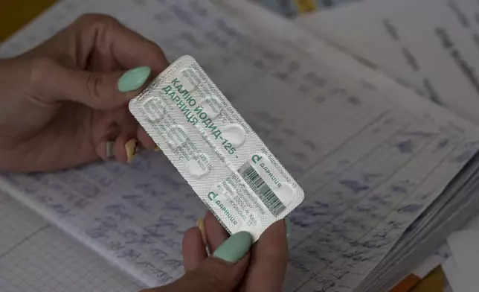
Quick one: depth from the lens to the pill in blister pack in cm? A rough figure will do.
46 centimeters.
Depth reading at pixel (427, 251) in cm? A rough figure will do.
56 centimeters.
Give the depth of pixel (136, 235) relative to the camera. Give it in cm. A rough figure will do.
55 centimeters.
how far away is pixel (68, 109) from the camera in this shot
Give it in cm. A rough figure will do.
61 centimeters.
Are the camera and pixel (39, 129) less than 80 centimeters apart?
Yes.
